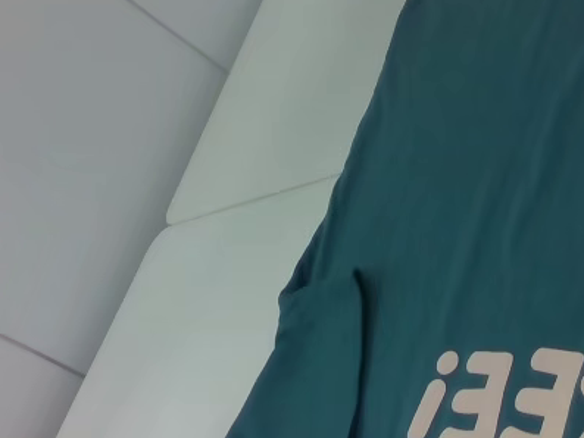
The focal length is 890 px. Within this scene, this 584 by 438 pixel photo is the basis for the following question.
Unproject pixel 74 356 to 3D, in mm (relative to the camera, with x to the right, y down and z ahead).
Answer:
(-223, 141, 915)

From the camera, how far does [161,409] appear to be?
0.71 m

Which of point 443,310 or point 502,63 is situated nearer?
point 443,310

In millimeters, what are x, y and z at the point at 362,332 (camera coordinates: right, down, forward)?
(43, 69, 540)

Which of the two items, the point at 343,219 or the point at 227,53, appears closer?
the point at 343,219

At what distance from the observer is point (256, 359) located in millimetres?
629

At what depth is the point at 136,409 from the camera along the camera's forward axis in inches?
29.46

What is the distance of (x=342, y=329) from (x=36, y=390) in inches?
17.68

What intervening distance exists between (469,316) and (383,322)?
72mm

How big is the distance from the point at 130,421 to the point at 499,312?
396mm

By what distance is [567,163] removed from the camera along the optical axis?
0.47m

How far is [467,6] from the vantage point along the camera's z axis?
0.65 m

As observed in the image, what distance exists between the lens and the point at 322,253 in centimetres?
62.2

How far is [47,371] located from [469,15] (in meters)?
0.54

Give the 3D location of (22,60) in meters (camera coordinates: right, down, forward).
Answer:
(-0.274, -0.161, 0.910)

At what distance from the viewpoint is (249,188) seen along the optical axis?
80.0 cm

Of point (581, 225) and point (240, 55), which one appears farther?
point (240, 55)

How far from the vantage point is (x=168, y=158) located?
3.254 feet

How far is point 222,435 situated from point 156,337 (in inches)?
7.82

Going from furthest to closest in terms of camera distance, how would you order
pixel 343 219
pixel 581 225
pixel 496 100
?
pixel 343 219 > pixel 496 100 > pixel 581 225

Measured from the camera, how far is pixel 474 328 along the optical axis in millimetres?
463

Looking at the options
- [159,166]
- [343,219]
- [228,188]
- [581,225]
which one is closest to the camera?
[581,225]

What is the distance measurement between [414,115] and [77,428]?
440mm
